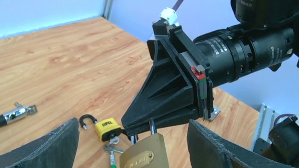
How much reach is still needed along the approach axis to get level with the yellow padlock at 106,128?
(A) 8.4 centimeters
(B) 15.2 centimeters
(B) 15.2 centimeters
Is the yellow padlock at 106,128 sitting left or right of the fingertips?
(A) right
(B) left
(B) left
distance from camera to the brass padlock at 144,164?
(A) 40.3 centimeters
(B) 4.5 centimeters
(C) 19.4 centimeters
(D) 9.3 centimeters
(C) 19.4 centimeters
